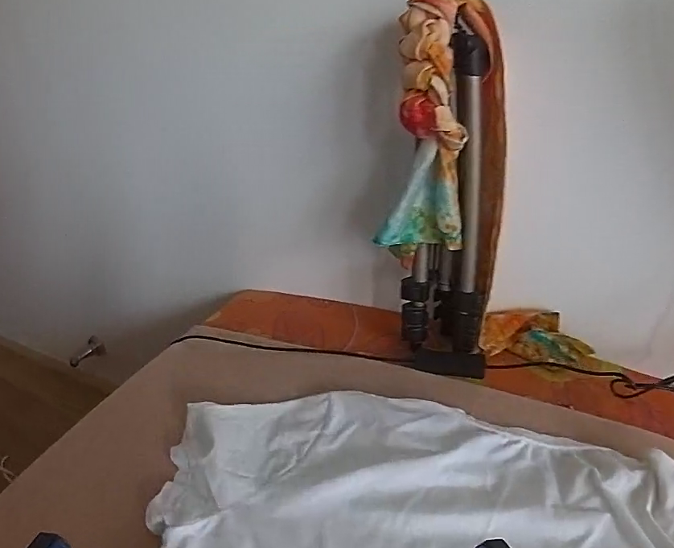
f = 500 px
Who's closer to the camera, the scarf at pixel (425, 175) or point (115, 5)? the scarf at pixel (425, 175)
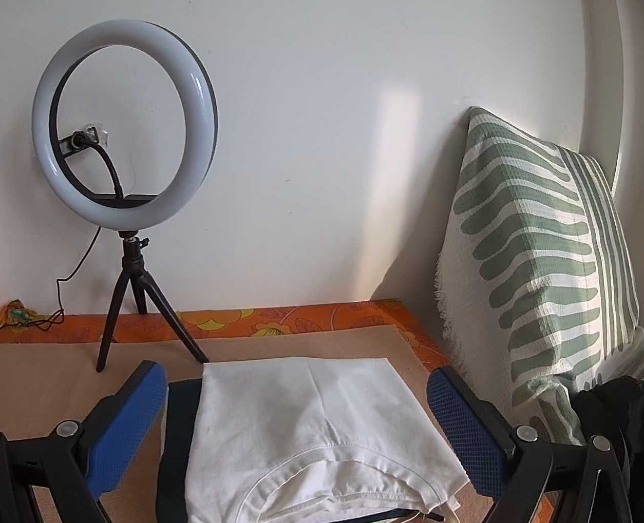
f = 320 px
Who's closer to the camera, point (519, 320) or point (446, 353)? point (519, 320)
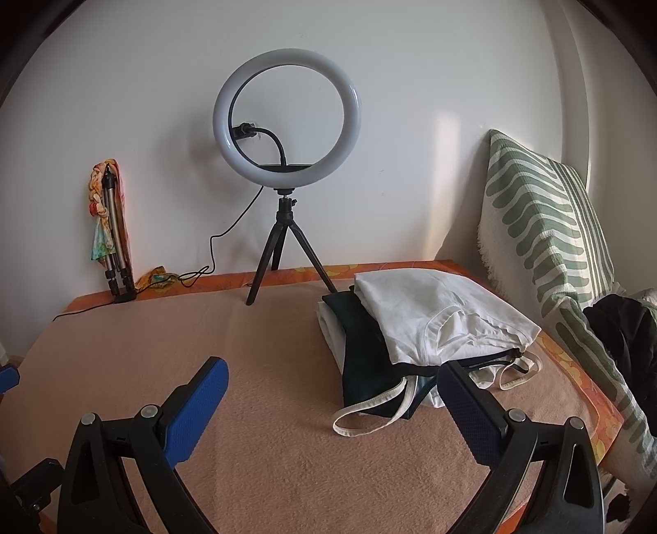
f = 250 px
Who's closer to the camera, the small black tripod at pixel (284, 215) or point (413, 291)? point (413, 291)
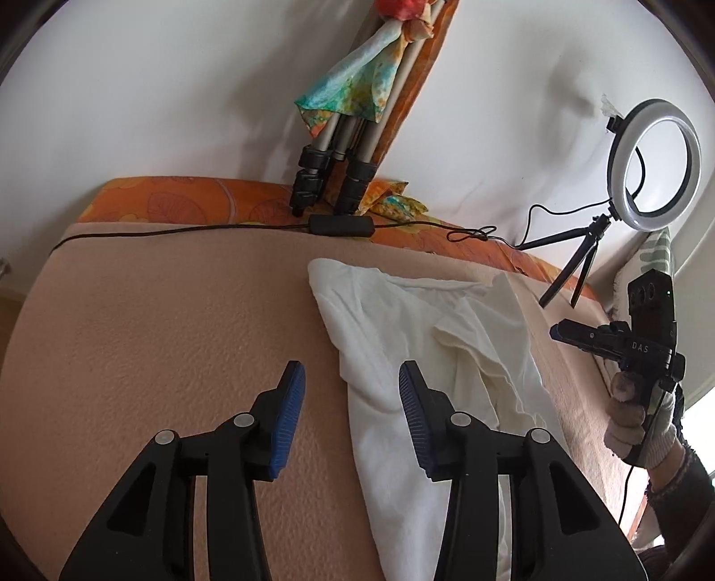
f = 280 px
Who's closer to the camera, the beige blanket at pixel (179, 334) or point (463, 229)? the beige blanket at pixel (179, 334)
